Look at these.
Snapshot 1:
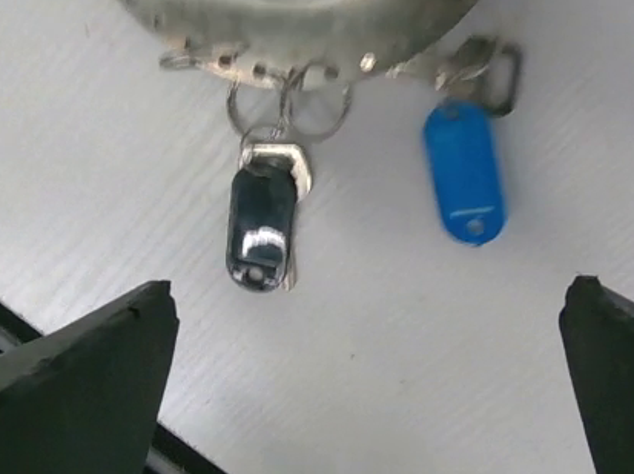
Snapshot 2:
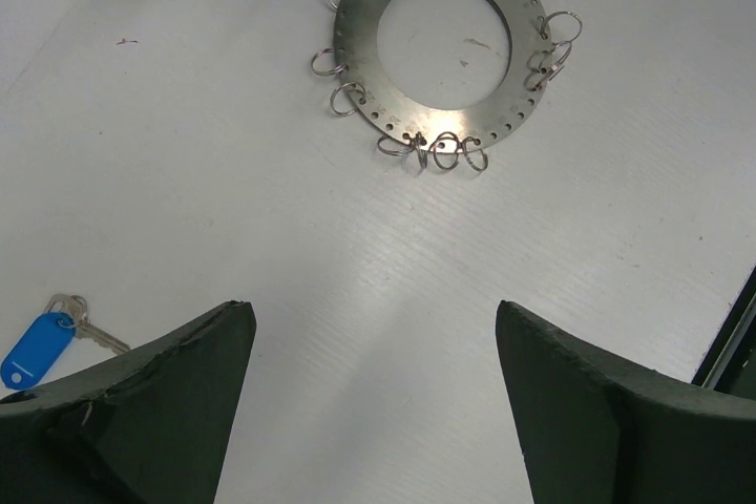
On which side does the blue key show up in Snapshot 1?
Right
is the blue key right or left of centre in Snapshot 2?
Left
